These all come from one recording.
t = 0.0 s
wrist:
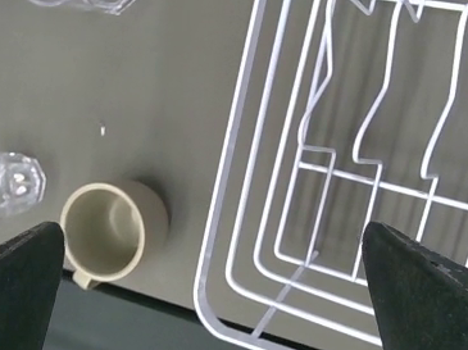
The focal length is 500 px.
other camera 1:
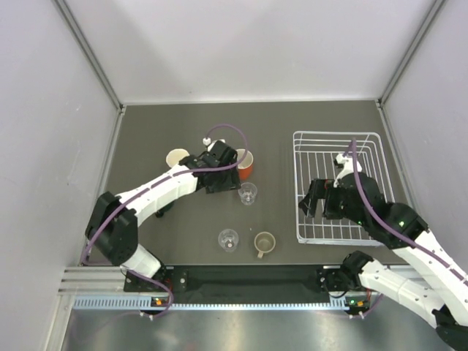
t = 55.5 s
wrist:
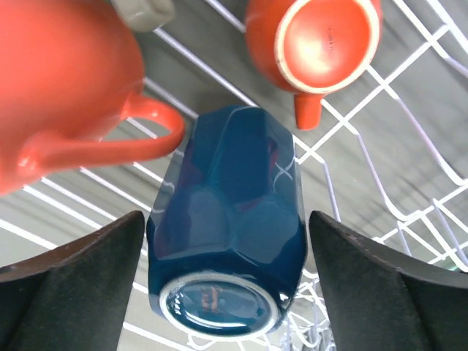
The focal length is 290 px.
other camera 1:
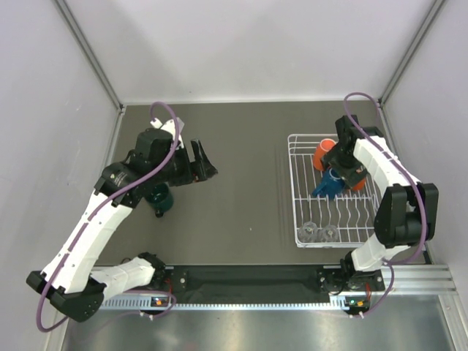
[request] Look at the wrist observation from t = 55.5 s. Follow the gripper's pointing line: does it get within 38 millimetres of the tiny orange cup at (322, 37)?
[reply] no
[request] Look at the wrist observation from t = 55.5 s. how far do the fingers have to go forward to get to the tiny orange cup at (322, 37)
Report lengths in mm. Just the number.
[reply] 29
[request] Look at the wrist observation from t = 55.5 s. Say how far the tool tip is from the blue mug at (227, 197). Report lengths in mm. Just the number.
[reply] 35
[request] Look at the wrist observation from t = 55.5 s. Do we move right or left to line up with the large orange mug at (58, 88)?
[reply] left
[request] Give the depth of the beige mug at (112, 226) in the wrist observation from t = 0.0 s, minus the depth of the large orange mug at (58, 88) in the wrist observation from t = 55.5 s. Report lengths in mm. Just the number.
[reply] 288
